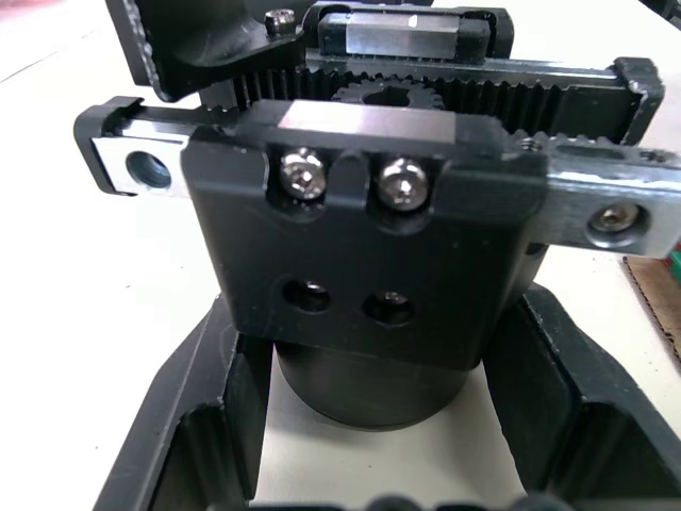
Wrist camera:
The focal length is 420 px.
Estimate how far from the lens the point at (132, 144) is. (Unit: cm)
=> 5.9 cm
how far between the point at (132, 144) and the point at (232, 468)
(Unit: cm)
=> 5.1 cm
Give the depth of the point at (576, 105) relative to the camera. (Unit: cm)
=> 6.4 cm
